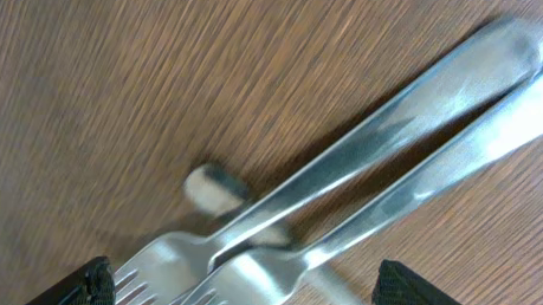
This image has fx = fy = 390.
Input: quick q: pixel x=282, y=121 under 2.9 inches from the cam?
(A) Yes (B) No
Output: (B) No
Input: is pixel x=124, y=52 closer than 12 inches to the camera
(A) No (B) Yes
Output: (B) Yes
Input: How far off is pixel x=381, y=70 from pixel x=341, y=99 in inches?
Output: 0.6 inches.
